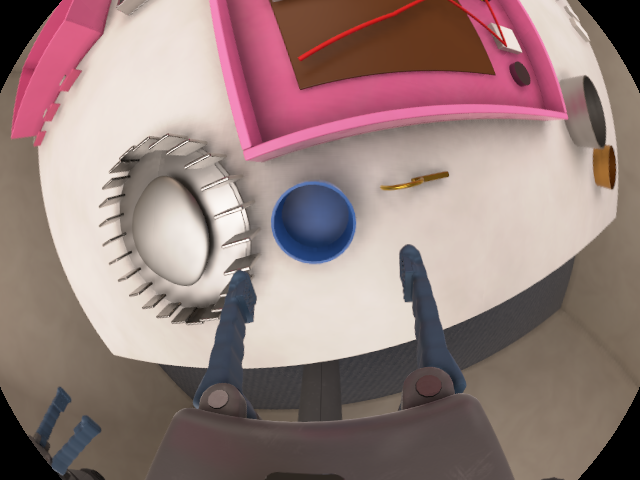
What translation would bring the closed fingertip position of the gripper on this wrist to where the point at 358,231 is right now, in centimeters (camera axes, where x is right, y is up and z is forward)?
(4.6, 4.0, 9.7)

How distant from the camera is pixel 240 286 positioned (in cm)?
15.1

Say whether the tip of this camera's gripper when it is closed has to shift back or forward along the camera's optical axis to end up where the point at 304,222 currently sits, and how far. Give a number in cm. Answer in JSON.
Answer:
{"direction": "forward", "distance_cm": 9.2}

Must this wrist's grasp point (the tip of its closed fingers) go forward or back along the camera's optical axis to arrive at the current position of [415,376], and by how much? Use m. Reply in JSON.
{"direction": "back", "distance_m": 0.116}

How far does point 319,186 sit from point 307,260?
9.0cm

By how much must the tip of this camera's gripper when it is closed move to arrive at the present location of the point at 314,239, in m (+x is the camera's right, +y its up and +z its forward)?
(-0.011, 0.030, 0.099)

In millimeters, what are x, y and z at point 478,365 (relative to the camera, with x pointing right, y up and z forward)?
(1509, -1195, 1369)

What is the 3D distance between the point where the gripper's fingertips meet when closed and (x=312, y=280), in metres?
0.12

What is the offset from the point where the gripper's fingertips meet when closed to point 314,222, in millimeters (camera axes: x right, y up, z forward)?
(-11, 51, 91)

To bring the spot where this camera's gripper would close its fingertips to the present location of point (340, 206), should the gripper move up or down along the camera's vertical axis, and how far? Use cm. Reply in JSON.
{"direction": "up", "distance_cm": 7.0}

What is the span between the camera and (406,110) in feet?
0.55

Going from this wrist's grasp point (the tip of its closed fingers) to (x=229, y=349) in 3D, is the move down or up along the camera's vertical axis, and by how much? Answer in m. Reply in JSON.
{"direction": "down", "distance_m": 0.027}

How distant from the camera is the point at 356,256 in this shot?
0.28 meters

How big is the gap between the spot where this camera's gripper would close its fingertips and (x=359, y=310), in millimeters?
169

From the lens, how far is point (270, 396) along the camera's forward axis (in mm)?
1526

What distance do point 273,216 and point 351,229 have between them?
8.5 cm

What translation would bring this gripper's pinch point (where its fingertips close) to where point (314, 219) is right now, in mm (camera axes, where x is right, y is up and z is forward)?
(-11, 55, 90)

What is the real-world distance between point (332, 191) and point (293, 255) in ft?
0.30

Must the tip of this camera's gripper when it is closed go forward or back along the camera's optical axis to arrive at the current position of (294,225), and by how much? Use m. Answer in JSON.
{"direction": "forward", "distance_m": 0.093}

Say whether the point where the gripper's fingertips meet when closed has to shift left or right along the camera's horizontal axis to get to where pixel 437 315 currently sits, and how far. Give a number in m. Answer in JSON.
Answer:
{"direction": "right", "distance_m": 0.054}
